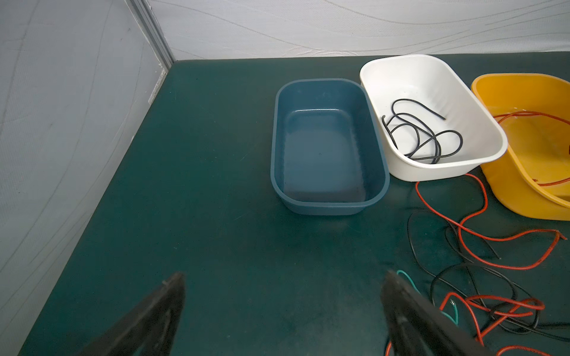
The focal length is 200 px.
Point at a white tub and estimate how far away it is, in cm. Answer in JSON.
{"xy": [432, 172], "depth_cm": 29.3}
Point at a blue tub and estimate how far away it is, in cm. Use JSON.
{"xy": [327, 81], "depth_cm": 37.9}
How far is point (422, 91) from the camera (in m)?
0.421
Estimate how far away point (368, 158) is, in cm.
32.7
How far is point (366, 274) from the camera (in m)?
0.271
